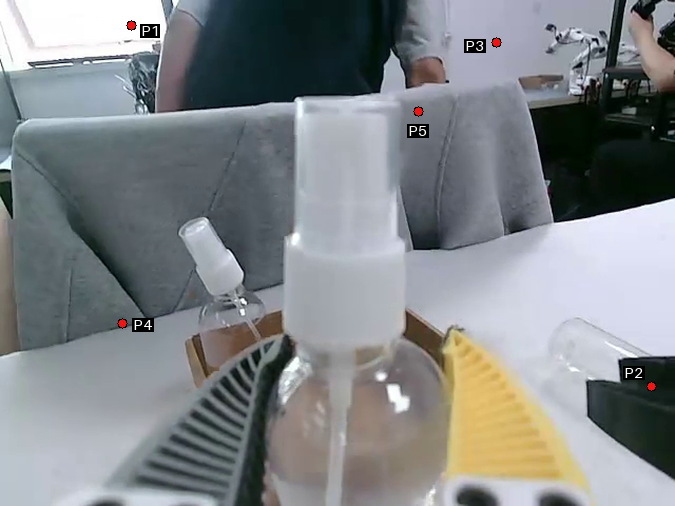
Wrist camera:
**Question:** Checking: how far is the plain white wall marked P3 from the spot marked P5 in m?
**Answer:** 2.881 metres.

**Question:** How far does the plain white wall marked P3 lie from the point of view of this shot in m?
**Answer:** 3.007 metres.

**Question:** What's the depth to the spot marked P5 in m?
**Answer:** 0.534 metres.

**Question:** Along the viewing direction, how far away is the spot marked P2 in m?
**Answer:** 0.120 metres.

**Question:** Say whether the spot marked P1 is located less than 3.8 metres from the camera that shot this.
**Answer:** Yes.

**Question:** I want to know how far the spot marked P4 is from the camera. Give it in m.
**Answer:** 0.517 metres.

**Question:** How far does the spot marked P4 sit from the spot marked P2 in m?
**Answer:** 0.507 metres.

